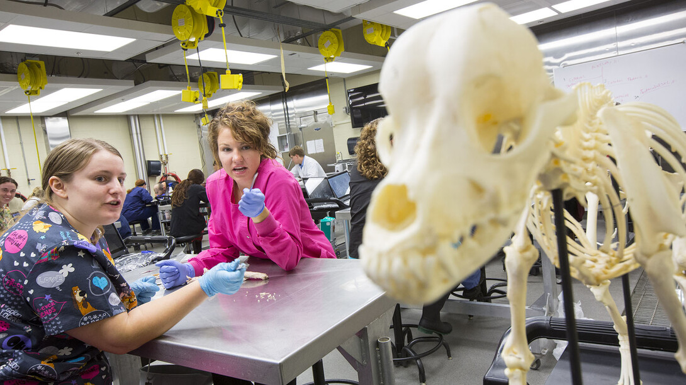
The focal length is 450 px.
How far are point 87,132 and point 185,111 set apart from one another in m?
2.15

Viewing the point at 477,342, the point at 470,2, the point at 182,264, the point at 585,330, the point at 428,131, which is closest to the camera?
the point at 428,131

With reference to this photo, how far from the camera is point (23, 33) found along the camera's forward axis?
4.54 metres

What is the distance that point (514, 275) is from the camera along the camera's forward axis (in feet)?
2.81

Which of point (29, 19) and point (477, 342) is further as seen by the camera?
point (29, 19)

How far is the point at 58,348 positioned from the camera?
123cm

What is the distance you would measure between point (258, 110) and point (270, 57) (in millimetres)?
4899

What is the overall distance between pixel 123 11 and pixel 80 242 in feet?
21.6

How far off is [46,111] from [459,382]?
9183 millimetres

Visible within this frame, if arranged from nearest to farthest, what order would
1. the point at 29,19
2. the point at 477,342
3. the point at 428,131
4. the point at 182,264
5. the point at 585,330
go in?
1. the point at 428,131
2. the point at 585,330
3. the point at 182,264
4. the point at 477,342
5. the point at 29,19

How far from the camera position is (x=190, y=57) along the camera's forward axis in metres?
5.97

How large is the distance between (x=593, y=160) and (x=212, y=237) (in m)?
1.58

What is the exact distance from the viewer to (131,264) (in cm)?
242

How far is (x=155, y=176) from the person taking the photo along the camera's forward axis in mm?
10664

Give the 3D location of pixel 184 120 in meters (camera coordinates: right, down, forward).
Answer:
(-4.00, -1.81, 11.24)

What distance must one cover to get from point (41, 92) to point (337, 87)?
5.15m

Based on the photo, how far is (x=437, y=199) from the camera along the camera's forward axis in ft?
1.60

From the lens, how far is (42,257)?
46.2 inches

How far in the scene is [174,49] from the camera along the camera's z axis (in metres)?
5.74

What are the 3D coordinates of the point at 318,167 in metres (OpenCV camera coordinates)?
(-0.39, -0.40, 7.22)

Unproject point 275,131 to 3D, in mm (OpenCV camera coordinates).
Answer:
(-1512, -1377, 10039)

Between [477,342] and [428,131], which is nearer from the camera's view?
[428,131]
